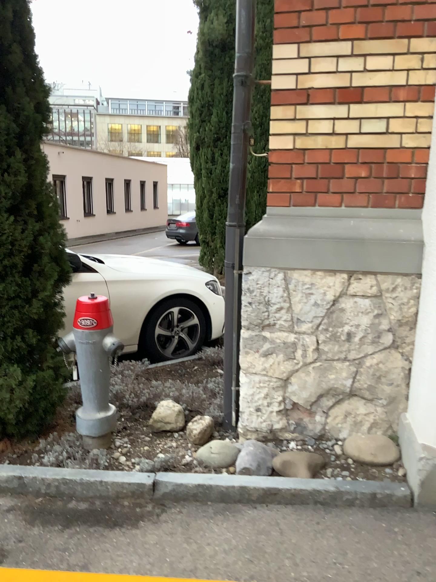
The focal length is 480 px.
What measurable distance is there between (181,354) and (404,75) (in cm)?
315

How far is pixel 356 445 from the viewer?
241 cm

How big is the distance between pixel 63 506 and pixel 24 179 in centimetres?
166

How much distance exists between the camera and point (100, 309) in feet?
8.35

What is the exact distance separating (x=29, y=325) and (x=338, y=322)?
1.69 m

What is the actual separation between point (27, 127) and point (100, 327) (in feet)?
3.66

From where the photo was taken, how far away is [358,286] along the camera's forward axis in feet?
7.90

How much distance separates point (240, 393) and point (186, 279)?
214cm

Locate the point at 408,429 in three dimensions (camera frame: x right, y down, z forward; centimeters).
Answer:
(92, 69, 231)

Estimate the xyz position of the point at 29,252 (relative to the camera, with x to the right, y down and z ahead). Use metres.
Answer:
(-1.03, -0.18, 2.66)

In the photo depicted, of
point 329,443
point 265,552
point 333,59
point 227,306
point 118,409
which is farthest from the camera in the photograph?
point 118,409

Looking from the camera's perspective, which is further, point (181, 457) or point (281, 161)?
point (181, 457)

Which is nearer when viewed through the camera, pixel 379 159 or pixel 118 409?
pixel 379 159

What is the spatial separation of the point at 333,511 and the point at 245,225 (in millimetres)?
1410

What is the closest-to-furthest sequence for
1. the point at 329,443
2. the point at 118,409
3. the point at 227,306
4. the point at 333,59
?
the point at 333,59
the point at 329,443
the point at 227,306
the point at 118,409

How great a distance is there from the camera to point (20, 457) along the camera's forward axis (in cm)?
264

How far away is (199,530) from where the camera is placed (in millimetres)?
2045

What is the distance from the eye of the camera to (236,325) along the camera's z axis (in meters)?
2.81

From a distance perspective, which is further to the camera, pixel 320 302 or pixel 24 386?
pixel 24 386

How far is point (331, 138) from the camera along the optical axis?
2.39 m

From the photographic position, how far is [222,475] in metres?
2.27

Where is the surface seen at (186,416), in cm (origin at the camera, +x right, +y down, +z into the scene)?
(-20, 86, 317)

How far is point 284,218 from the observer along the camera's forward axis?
2.48 metres
